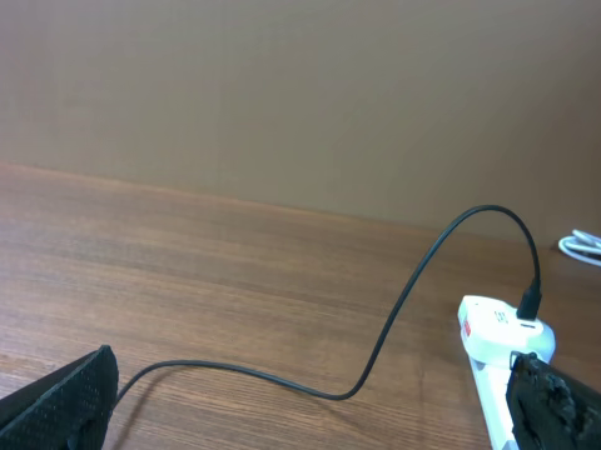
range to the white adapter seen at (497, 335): 32.2 centimeters.
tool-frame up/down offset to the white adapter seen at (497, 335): 14.4 centimeters down.
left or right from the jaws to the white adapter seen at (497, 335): Right.
